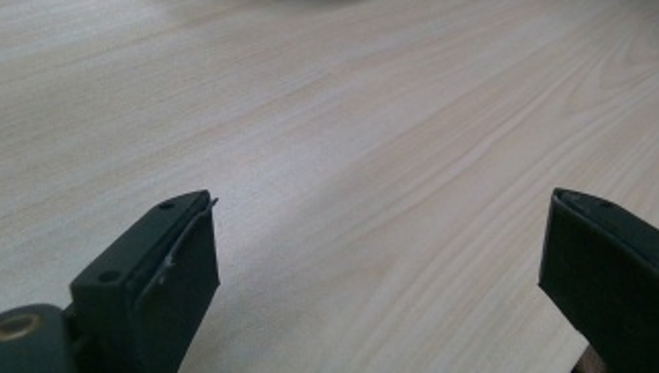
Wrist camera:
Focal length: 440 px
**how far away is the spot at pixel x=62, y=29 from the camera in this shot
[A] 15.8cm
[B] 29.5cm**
[A] 15.8cm

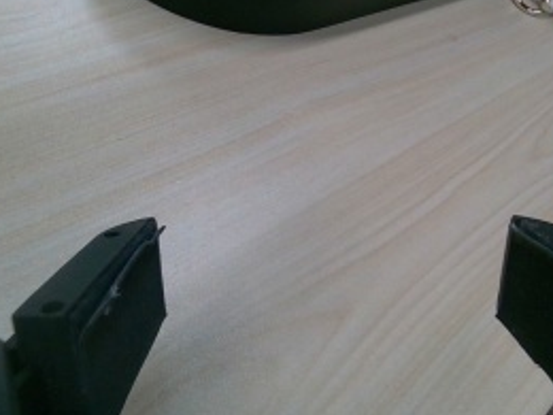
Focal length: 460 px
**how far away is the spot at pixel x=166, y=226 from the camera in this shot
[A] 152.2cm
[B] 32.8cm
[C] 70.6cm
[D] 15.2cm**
[D] 15.2cm

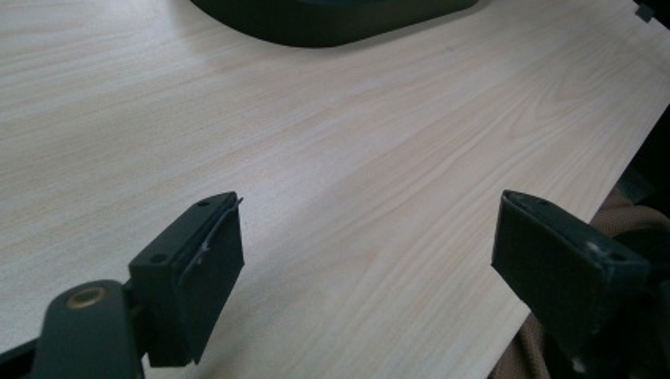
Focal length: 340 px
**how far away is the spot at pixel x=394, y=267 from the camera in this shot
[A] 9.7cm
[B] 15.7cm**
[B] 15.7cm

